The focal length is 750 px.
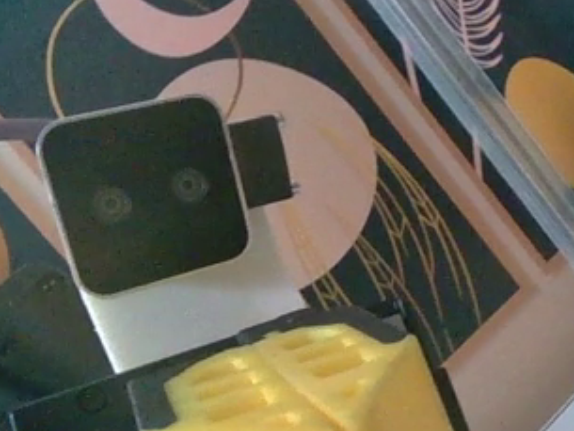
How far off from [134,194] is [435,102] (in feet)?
2.26

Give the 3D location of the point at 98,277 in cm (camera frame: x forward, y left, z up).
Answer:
(18.2, 4.3, -1.5)

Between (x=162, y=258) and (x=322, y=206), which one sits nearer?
(x=162, y=258)

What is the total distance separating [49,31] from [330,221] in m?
0.33

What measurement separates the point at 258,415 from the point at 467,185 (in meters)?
0.74

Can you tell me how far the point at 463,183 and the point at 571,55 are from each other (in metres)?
0.21

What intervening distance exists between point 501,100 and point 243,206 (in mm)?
677

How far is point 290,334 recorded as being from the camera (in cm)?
16.6

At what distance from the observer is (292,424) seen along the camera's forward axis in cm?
11.2

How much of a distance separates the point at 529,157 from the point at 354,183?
0.20 m

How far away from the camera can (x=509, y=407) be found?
812 mm

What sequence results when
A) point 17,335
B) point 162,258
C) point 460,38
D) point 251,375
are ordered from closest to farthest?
point 251,375 < point 162,258 < point 17,335 < point 460,38

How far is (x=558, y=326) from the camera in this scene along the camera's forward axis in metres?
0.83

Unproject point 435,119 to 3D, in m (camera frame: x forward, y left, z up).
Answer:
(0.828, -0.168, 0.109)

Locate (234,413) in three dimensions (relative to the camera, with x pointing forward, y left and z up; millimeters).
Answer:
(124, 8, -32)

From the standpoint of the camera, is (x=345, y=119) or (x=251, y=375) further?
(x=345, y=119)

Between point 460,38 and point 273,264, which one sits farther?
point 460,38

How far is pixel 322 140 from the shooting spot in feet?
2.64

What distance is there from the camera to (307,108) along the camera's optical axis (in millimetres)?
806

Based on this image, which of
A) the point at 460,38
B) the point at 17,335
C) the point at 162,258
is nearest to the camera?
the point at 162,258

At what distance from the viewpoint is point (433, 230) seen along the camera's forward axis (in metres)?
0.82

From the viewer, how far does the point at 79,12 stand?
0.77 meters

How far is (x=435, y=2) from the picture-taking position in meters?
0.79
